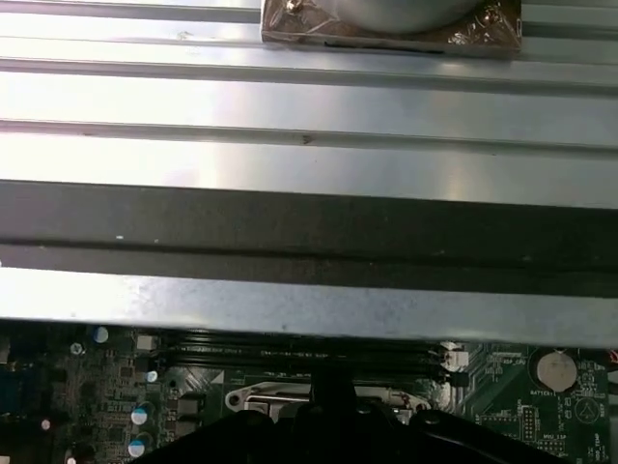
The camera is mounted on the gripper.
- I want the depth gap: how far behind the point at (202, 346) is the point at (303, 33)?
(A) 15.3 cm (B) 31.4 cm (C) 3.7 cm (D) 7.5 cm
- C
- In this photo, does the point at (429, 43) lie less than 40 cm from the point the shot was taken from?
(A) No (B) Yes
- B
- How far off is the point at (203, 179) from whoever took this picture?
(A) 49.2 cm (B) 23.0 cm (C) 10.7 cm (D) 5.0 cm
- B
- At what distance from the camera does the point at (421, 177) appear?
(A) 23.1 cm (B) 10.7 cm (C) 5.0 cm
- A
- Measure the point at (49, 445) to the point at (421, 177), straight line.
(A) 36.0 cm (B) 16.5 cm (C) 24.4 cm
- C
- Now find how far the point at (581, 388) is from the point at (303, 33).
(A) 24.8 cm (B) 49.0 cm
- A
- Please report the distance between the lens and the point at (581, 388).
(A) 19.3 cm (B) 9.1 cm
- A
